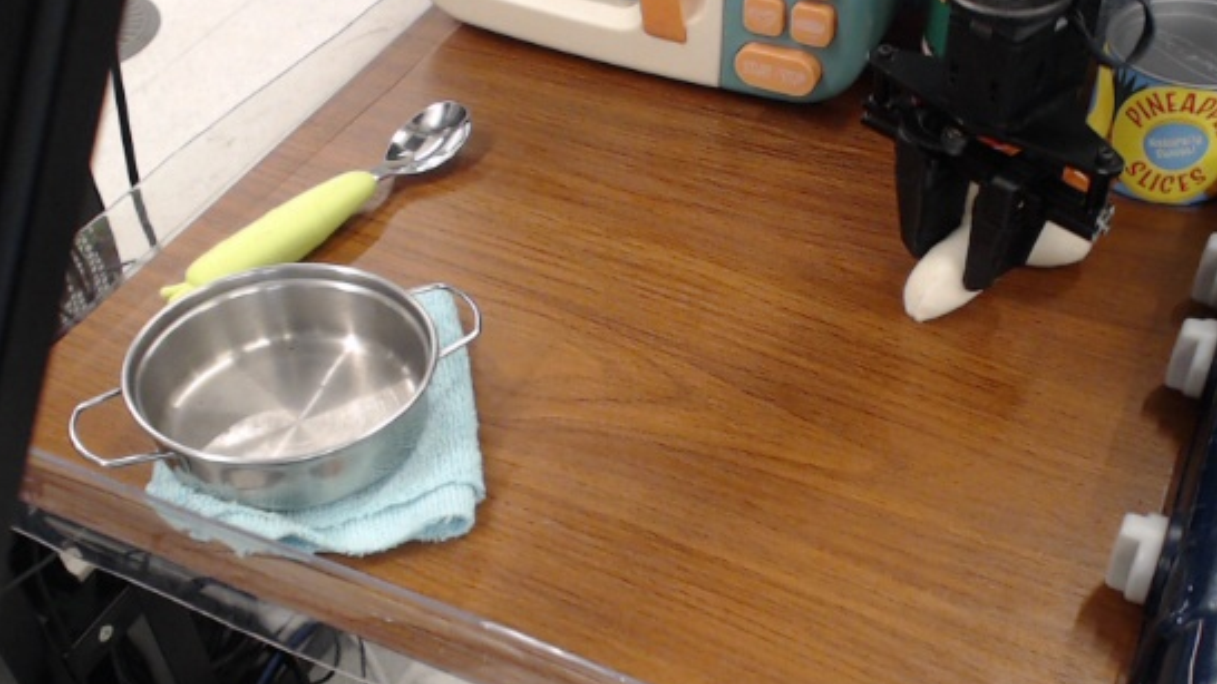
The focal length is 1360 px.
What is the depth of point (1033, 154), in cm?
45.1
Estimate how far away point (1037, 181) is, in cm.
44.8
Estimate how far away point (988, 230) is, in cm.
46.3
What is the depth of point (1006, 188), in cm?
44.8
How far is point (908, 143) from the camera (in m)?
0.471
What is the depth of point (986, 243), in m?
0.467
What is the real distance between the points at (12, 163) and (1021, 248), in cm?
39.0
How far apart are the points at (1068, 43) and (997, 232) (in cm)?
6.5
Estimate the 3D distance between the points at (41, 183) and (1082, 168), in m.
0.342
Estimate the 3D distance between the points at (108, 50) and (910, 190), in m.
0.359
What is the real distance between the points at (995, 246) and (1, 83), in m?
0.366
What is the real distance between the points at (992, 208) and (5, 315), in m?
0.353
